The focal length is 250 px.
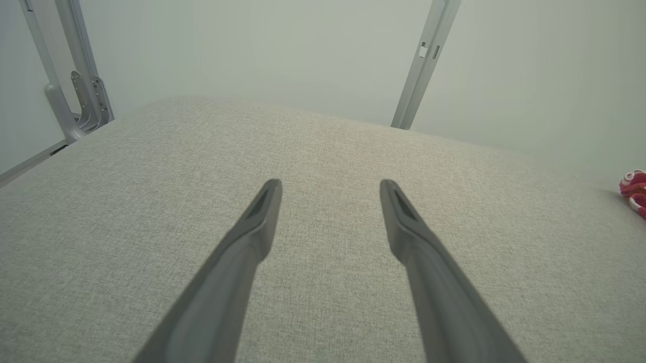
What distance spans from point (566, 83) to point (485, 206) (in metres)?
0.685

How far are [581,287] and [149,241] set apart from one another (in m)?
0.398

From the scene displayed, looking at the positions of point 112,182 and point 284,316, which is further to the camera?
point 112,182

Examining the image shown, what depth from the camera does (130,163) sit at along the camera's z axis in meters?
0.264

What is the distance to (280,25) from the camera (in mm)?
586

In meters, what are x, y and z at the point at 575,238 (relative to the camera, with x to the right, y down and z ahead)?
(0.300, 0.075, 0.279)

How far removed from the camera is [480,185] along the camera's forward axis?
1.095ft

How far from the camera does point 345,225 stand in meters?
0.241

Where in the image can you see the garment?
[635, 189]

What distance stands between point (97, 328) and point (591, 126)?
3.959 feet

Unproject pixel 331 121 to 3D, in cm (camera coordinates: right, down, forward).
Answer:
(1.5, -9.4, 42.7)

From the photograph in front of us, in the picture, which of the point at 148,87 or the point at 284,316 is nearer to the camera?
the point at 284,316

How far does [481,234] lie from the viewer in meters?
0.260

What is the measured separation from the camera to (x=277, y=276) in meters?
0.194

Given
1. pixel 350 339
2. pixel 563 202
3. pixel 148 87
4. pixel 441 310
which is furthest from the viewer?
pixel 148 87

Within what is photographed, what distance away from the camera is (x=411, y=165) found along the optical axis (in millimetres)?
345

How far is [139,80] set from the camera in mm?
679

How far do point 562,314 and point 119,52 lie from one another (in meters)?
0.970
